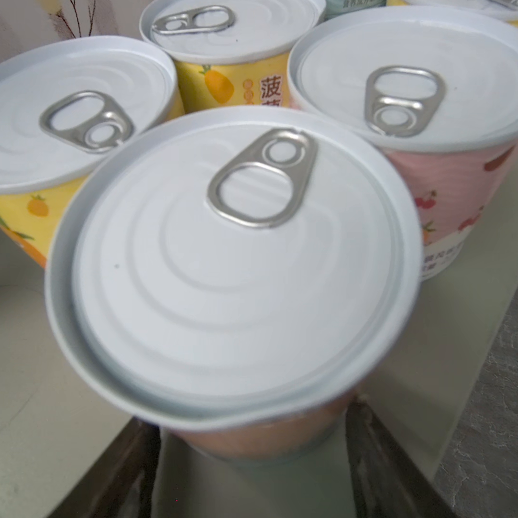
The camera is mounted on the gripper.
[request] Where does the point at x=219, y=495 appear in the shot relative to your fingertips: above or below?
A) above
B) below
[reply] B
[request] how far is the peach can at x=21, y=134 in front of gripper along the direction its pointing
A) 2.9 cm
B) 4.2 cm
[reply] B
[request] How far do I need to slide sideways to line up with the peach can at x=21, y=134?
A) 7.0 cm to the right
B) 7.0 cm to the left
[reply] B
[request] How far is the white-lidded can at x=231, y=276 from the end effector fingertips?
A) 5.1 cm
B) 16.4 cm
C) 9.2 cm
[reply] A
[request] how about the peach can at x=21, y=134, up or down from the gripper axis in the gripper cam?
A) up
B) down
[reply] A
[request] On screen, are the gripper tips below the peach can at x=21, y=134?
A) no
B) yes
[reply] B
